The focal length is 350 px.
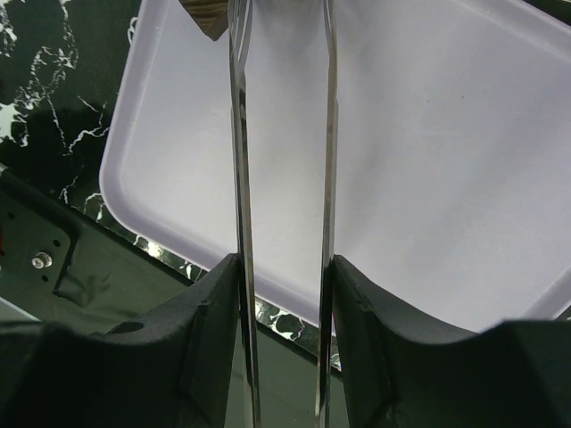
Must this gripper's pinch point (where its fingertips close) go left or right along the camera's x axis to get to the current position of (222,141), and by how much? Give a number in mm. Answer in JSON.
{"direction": "left", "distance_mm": 41}

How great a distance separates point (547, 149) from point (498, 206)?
1.57 inches

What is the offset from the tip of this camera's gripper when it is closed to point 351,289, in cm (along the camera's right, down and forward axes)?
(2.0, 0.2, -4.5)

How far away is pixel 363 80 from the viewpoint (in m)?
0.197

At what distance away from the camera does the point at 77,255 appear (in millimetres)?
280

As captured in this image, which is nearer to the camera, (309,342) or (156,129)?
(156,129)

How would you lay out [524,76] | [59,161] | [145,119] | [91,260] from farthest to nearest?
1. [91,260]
2. [59,161]
3. [145,119]
4. [524,76]

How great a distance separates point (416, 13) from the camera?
0.181m

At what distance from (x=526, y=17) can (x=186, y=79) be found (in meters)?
0.185

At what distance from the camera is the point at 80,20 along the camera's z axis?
0.699 ft

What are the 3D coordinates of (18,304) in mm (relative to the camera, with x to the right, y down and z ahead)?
(-243, 78, 310)

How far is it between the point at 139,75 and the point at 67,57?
5.5 cm

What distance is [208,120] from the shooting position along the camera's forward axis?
22.0 centimetres

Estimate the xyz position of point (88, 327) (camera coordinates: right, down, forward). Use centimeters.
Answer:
(-17.6, 9.7, 30.5)

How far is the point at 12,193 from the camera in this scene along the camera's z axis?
0.262 m

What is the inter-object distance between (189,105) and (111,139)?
0.185ft

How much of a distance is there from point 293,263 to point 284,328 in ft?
0.202

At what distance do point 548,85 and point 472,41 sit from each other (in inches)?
1.84

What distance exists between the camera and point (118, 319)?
29.6 cm

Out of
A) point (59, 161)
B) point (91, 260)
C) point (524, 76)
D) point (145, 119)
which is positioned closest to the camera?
point (524, 76)

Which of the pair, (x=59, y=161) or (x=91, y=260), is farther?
(x=91, y=260)

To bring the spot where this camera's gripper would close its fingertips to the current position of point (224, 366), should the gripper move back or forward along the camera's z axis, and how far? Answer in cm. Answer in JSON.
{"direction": "back", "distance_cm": 3.9}

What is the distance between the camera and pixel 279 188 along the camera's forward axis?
230 mm

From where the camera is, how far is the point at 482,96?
0.623ft

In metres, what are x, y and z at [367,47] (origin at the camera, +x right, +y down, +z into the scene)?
(0.043, -0.093, 0.190)

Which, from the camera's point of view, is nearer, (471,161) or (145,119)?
(471,161)

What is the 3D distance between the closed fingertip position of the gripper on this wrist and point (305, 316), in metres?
0.118
